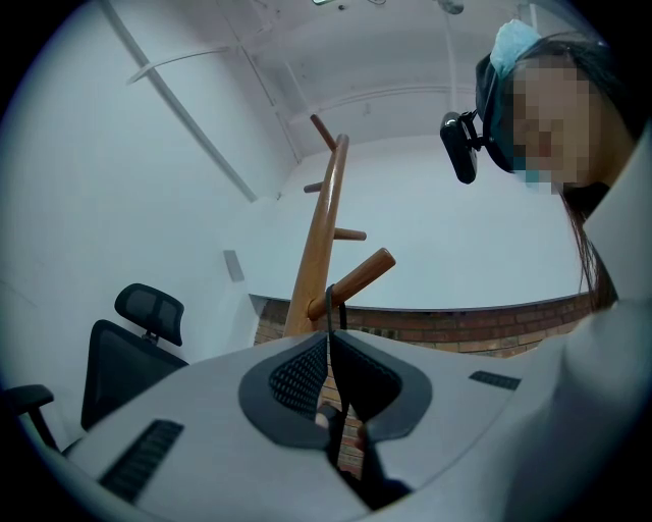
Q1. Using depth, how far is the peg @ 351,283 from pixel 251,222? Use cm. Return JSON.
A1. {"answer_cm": 123.3}

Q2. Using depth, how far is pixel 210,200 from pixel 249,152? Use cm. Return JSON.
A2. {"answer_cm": 56.3}

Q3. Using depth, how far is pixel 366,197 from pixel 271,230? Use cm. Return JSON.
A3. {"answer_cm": 78.0}

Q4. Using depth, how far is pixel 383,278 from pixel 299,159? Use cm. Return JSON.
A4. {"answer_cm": 173.8}

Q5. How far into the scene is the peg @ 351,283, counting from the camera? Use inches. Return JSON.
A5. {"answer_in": 5.2}

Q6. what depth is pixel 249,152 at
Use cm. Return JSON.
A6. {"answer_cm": 104.6}

